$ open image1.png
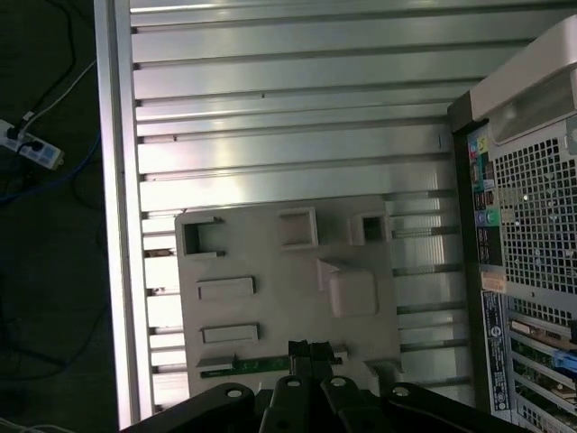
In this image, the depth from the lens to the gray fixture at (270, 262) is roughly 36 cm.
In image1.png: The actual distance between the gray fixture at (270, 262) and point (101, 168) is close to 106 cm.
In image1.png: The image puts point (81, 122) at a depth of 120 cm.
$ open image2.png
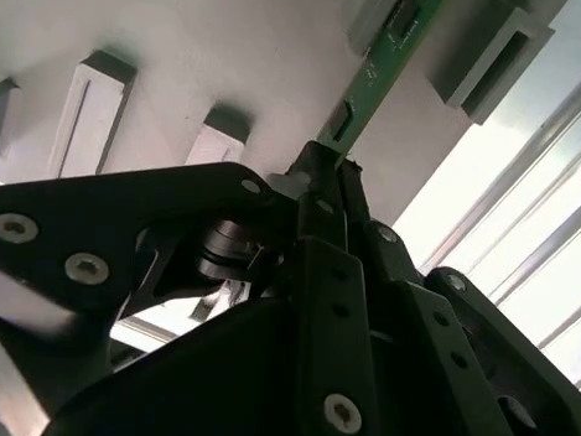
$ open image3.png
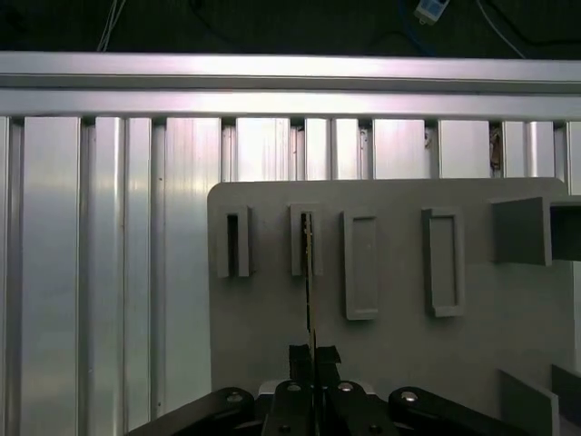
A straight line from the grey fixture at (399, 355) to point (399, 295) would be 3 cm long.
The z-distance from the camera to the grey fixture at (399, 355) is 20 cm.
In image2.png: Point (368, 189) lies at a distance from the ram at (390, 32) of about 7 cm.
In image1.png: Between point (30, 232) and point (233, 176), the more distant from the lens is point (30, 232).
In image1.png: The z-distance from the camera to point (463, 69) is 38 cm.
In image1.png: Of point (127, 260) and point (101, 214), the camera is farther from point (101, 214).
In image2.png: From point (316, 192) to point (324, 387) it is 7 cm.
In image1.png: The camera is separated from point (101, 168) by 120 cm.
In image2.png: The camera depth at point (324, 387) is 7 cm.
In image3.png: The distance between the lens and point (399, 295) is 20 cm.
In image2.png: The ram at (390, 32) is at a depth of 15 cm.
